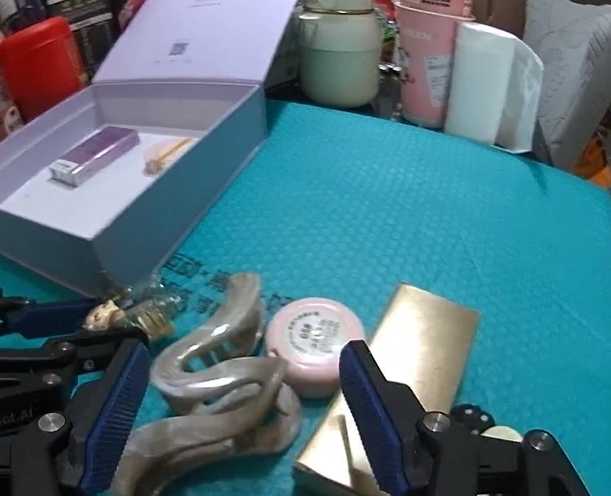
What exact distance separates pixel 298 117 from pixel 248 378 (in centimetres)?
29.8

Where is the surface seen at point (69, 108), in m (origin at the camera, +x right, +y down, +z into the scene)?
(-0.258, -0.159, 0.344)

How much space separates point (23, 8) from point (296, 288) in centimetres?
46.9

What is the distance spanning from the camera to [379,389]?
93mm

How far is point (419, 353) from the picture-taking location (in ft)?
0.498

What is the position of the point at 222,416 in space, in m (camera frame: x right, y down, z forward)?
(-0.030, 0.065, 0.135)

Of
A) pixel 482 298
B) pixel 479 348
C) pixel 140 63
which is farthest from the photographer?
pixel 140 63

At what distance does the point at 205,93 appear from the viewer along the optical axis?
13.28 inches

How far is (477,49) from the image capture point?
29.5cm

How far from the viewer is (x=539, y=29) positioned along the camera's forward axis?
0.572m

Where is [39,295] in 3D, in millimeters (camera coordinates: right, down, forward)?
(-179, 34, 212)

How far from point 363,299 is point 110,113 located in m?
0.366

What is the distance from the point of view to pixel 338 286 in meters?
0.225

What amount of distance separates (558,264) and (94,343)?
0.289m

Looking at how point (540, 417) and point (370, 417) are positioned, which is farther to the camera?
point (540, 417)

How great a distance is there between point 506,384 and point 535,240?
4.88 inches

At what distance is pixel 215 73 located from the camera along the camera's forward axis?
1.079 feet

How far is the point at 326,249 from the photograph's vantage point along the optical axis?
9.71 inches

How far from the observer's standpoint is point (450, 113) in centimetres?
36.8

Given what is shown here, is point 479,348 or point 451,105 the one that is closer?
point 479,348

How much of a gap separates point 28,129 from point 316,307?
34.1 centimetres

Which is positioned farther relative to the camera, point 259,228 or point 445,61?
point 445,61

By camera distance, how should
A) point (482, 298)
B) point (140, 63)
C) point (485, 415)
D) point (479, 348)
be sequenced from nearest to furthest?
point (485, 415)
point (479, 348)
point (482, 298)
point (140, 63)
